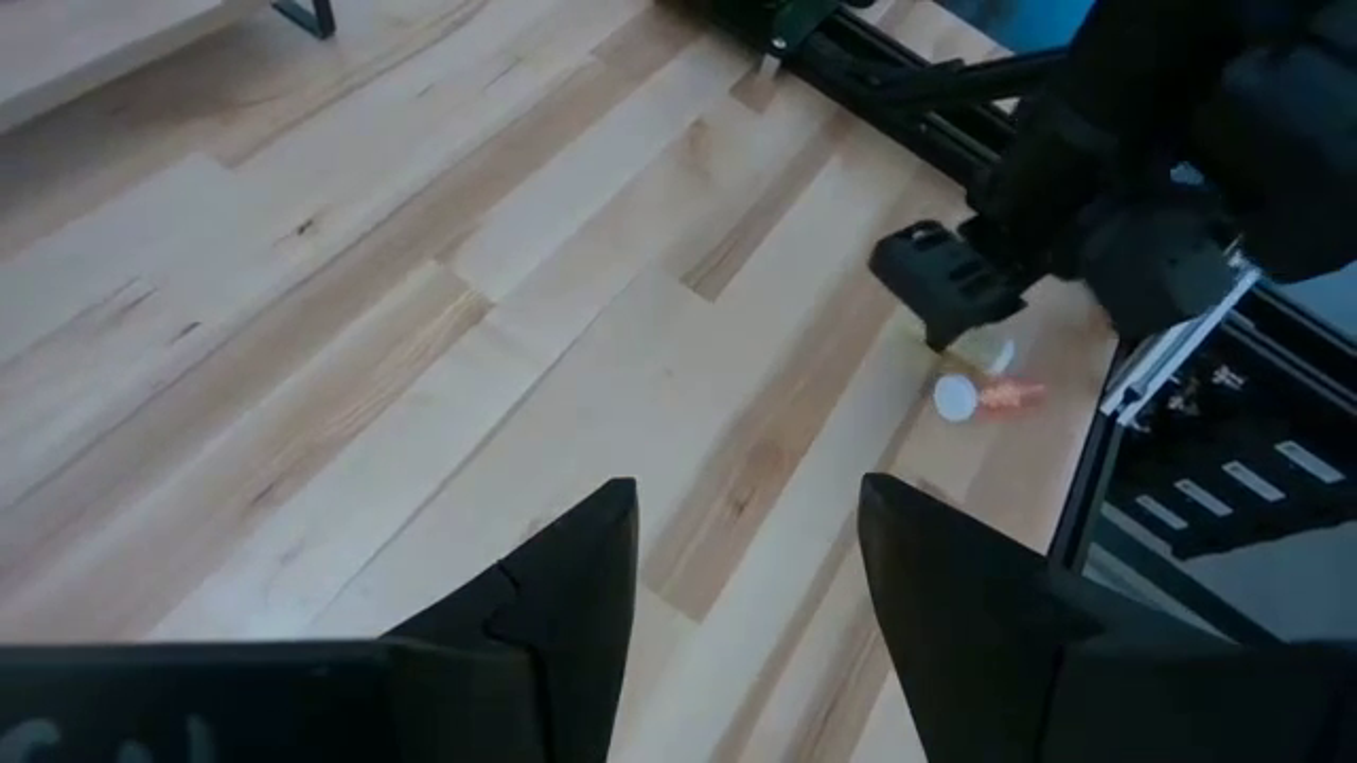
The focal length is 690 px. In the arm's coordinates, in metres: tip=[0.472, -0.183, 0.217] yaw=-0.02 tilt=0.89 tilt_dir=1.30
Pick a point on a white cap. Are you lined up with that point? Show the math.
White cap: at (955, 391)
Spot straight below the gripper: (566, 667)
Error right in the picture ≈ 0.215 m
Error up in the picture ≈ 0.156 m
Picture right, in the arm's axes = (cos(yaw), sin(yaw)) = (cos(-0.02), sin(-0.02)) = (1.000, -0.020)
Picture up, in the arm's axes = (-sin(yaw), cos(yaw)) = (0.020, 1.000)
Move = error right × picture right + error up × picture up = 0.215 × (1.000, -0.020) + 0.156 × (0.020, 1.000) = (0.218, 0.152) m
New position = tip + move = (0.472, -0.183) + (0.218, 0.152) = (0.690, -0.031) m
Length of the move = √(0.218² + 0.152²) = 0.266 m
Lined up (within 0.02 m)? 0.266 ≥ 0.02, so no
